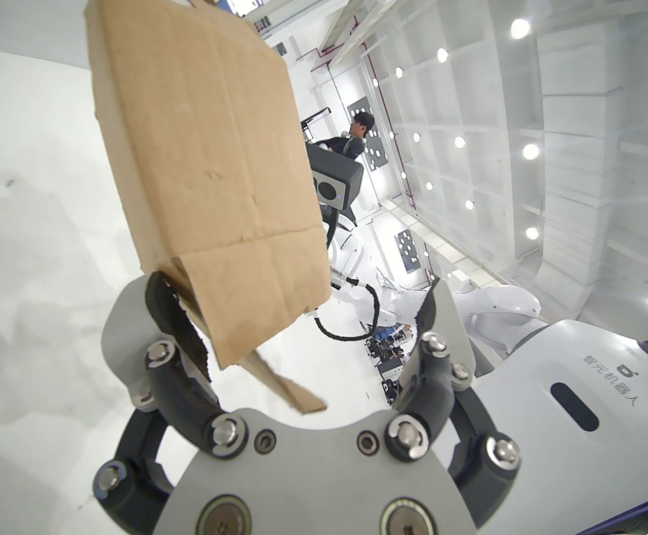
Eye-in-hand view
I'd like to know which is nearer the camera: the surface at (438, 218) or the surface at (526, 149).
The surface at (526, 149).
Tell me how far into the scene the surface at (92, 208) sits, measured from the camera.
Around 0.8 feet.
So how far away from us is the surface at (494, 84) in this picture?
Around 10.6 feet.
